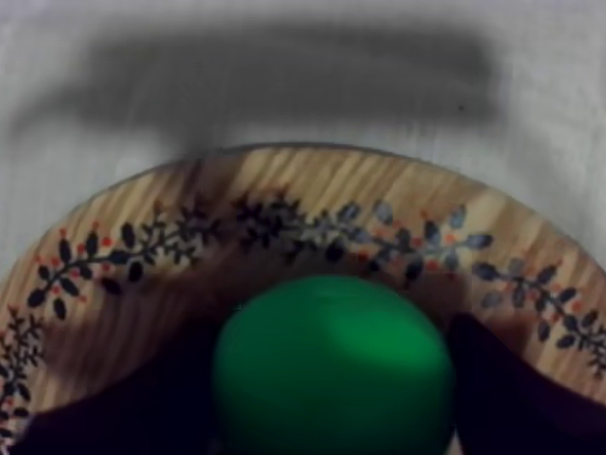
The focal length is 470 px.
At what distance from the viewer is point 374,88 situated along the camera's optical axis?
14.4 centimetres

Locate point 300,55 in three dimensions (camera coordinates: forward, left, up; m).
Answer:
(0.144, 0.002, 0.055)

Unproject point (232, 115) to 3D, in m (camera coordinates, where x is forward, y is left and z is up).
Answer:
(0.145, 0.023, 0.035)

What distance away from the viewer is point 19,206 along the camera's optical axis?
0.149m

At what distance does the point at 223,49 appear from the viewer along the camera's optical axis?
0.144 metres

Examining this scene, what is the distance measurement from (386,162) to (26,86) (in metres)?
0.132

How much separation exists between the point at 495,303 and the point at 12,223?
17.0 cm

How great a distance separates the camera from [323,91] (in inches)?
5.68

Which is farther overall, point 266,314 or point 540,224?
point 540,224

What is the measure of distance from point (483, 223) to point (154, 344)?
0.111 m

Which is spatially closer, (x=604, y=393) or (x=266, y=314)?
(x=266, y=314)

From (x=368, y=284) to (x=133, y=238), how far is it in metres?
0.074

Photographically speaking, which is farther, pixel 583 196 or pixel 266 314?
pixel 583 196

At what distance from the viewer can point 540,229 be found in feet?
0.437

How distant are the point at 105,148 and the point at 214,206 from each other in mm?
46

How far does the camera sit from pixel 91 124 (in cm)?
14.6

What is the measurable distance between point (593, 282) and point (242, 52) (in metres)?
0.139

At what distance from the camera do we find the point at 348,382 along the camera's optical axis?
9.4cm

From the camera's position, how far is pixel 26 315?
0.142 m

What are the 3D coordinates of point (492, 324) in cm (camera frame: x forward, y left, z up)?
(14.0, -6.0, -3.1)

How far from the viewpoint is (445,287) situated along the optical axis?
0.139 m
